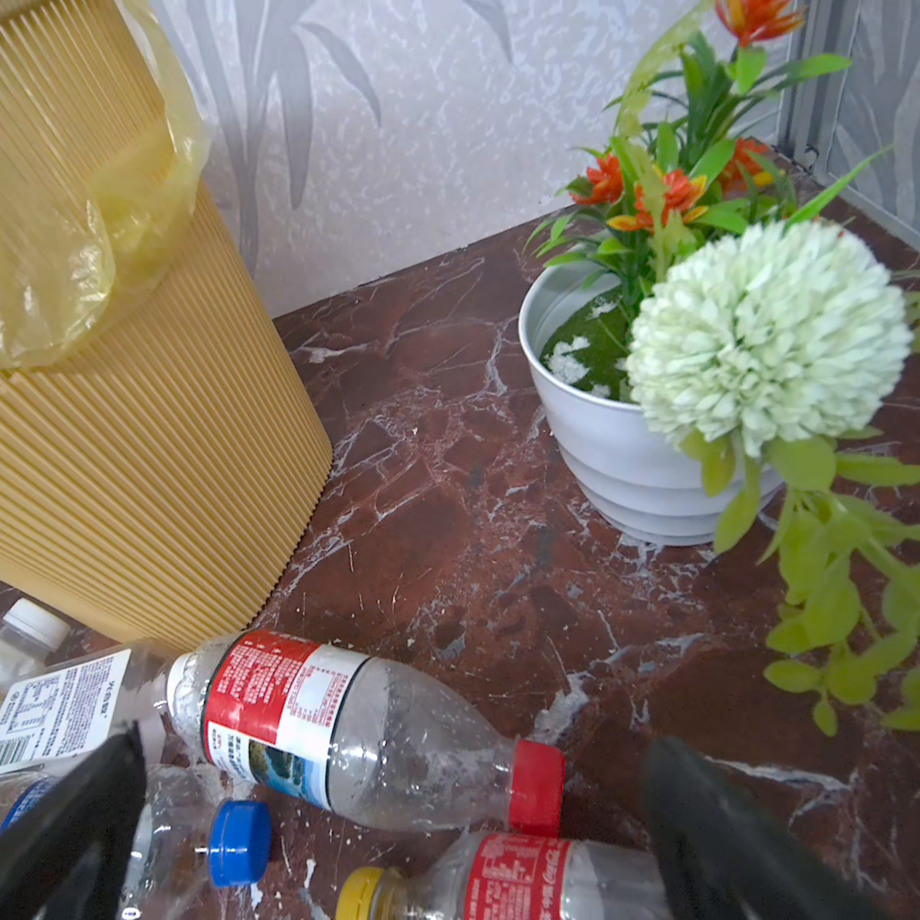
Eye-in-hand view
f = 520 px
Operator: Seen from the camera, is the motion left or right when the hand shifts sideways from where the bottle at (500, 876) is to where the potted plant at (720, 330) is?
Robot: Right.
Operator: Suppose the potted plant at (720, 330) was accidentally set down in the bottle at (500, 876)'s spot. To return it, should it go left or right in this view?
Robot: Right.
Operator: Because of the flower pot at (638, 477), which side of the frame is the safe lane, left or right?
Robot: Left.
